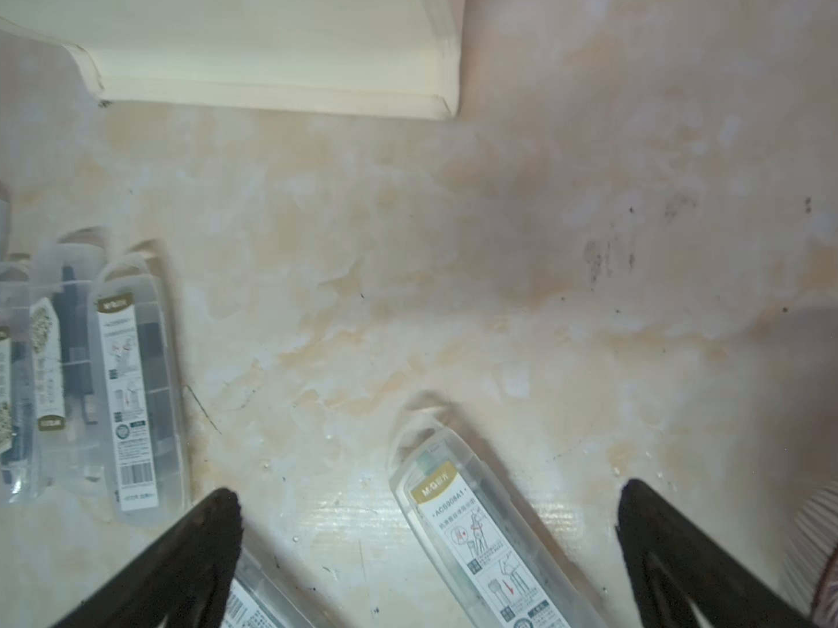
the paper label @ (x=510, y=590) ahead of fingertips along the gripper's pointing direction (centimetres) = 3
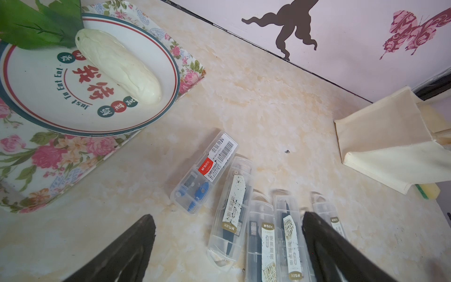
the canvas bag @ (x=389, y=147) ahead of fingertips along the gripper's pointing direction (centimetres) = 19
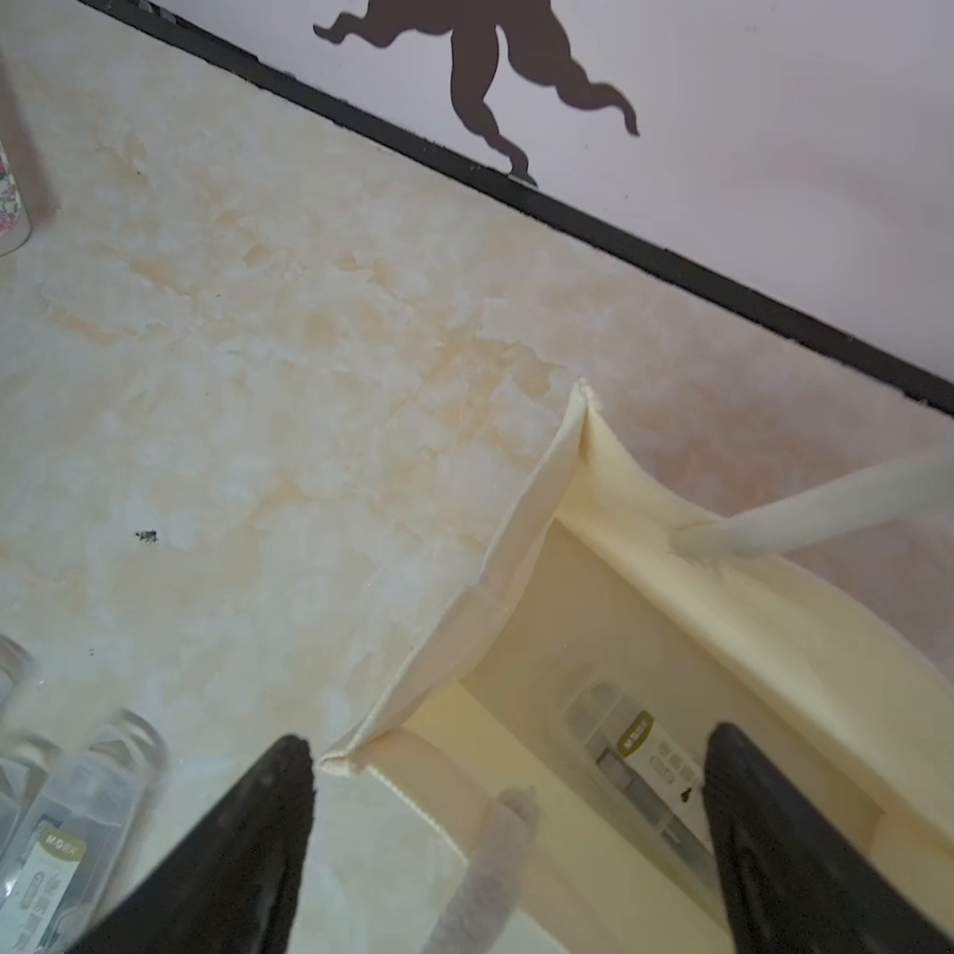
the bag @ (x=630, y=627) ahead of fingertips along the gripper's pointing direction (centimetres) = 16
